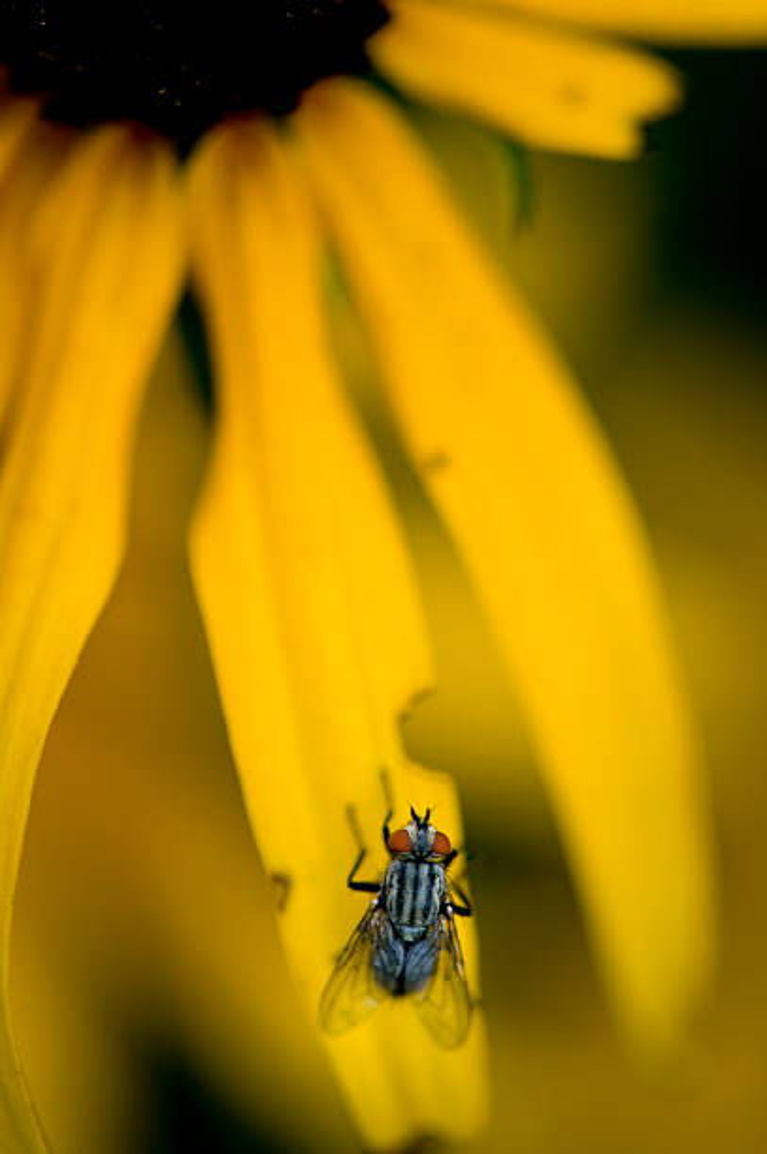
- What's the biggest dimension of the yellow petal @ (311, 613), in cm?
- 3.5 centimetres.
